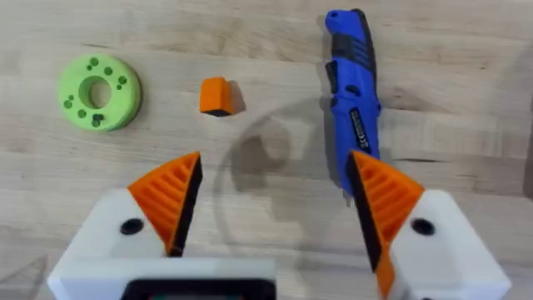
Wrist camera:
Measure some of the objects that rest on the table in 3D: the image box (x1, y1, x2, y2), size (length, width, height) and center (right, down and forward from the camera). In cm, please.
- small orange block: [199, 77, 234, 117], [3.6, 2.2, 8.8], [-5.1, -5.4, 32.2] cm
- green ring: [58, 54, 141, 132], [9.0, 8.5, 2.2], [-19.2, -6.6, 35.8] cm

